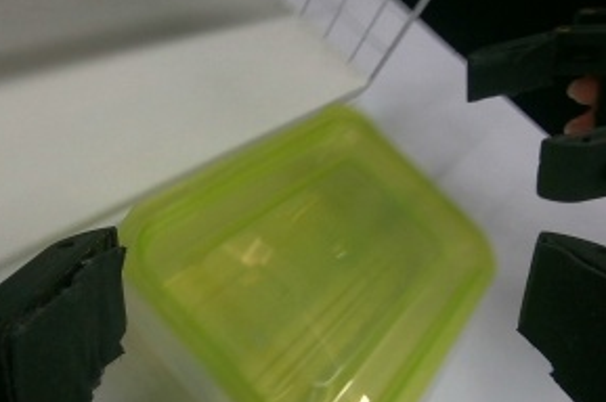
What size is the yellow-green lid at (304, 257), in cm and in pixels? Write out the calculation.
True span ≈ 11.4 cm
Endpoints: (219, 161), (423, 392)
Apparent span = √((423 - 219)² + (392 - 161)²) = 308 px
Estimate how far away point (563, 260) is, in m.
0.083
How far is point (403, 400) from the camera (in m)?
0.152
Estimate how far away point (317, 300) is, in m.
0.221
